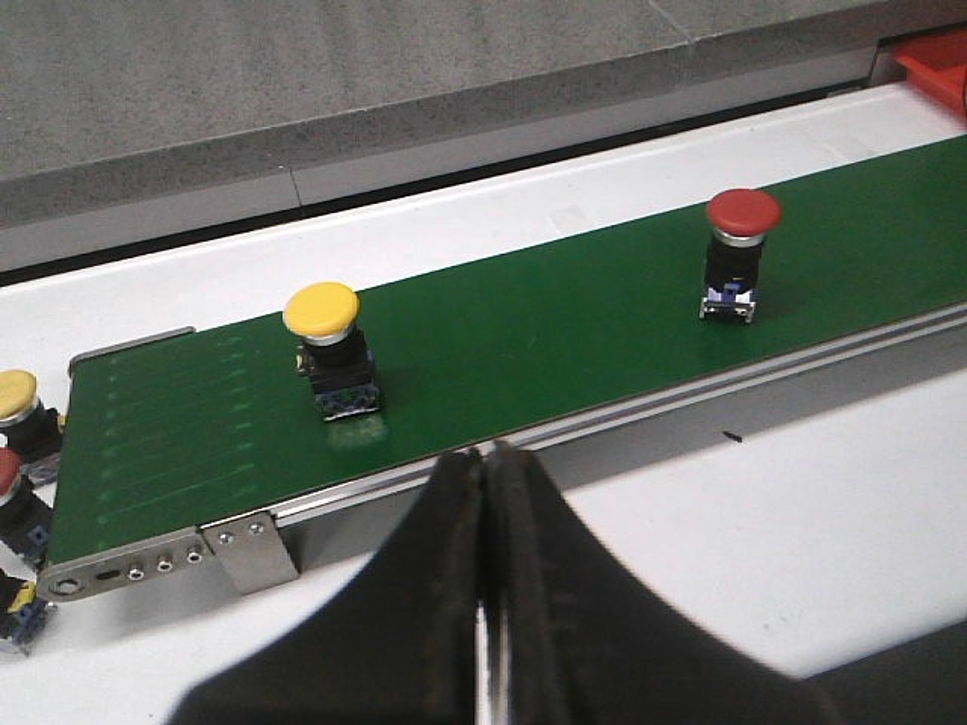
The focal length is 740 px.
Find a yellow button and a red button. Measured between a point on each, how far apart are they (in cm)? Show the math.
Yellow button: at (324, 308), depth ≈ 37.4 cm
Red button: at (744, 212), depth ≈ 39.9 cm
Offset across the image ≈ 22.7 cm
Depth offset = 39.9 − 37.4 = 2.5 cm
Distance = √(offset across the image² + depth offset²) = √(22.7² + 2.5²) = 22.8 cm
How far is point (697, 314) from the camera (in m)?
0.452
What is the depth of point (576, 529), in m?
0.091
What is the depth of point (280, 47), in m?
0.720
